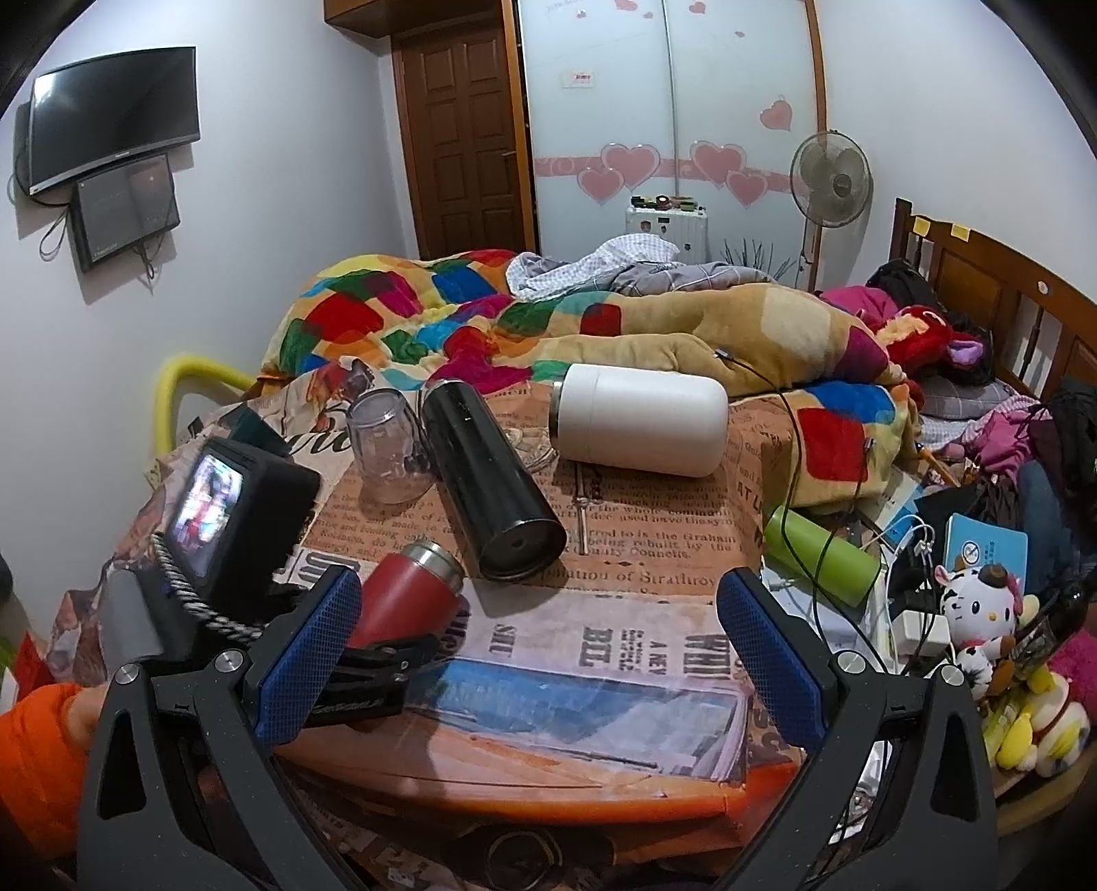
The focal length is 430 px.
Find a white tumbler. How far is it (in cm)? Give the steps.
Pixel: (660, 422)
Edge pixels: (549, 406), (726, 430)
Size in pixels = sqrt((726 - 549)^2 + (430 - 406)^2) = 179 px
Real size: about 13.9 cm
Distance from the camera = focal length * real size / size in pixels = 430 * 13.9 / 179 = 33.4 cm
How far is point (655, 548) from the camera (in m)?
0.301
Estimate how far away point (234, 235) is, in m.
1.205
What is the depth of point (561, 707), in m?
0.221
